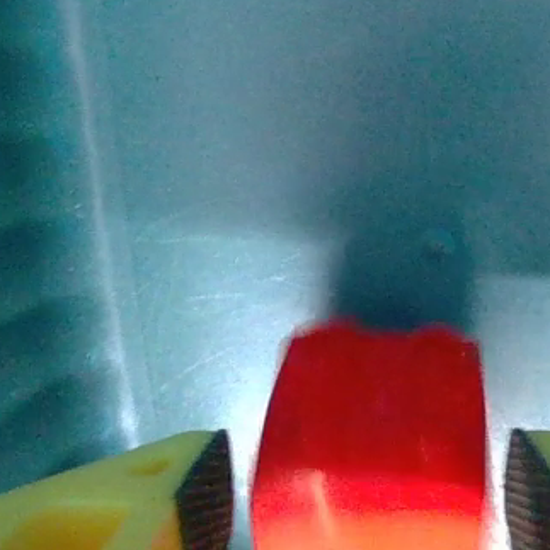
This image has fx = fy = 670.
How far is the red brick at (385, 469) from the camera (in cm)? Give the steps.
True size ≈ 3.0 cm
Edge pixels: (256, 469), (486, 469)
Apparent size = 486 − 256 = 230 px
Depth = focal length × true size / apparent size = 670 × 3.0 / 230 = 8.7 cm
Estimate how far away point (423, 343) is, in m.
0.098
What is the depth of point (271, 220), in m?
0.122
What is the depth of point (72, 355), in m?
0.131
